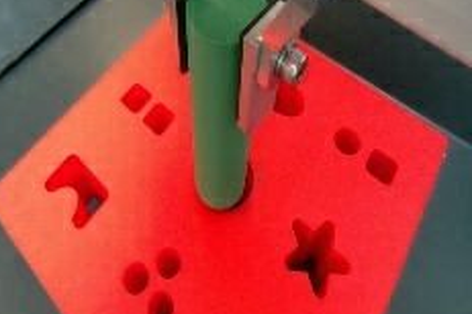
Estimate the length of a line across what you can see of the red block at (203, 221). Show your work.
True size ≈ 24.1 cm
Opposite edges: (27, 155), (390, 293)
Size in pixels = √((390 - 27)² + (293 - 155)²) = 388 px
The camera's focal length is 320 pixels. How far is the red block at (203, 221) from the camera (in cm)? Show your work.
Distance from the camera = focal length · true size / size in pixels = 320 · 24.1 / 388 = 19.9 cm
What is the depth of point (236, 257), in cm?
18.8
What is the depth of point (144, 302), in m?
0.18
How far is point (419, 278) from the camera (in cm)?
22.7
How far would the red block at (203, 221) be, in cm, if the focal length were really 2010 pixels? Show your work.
Distance from the camera = focal length · true size / size in pixels = 2010 · 24.1 / 388 = 124.8 cm
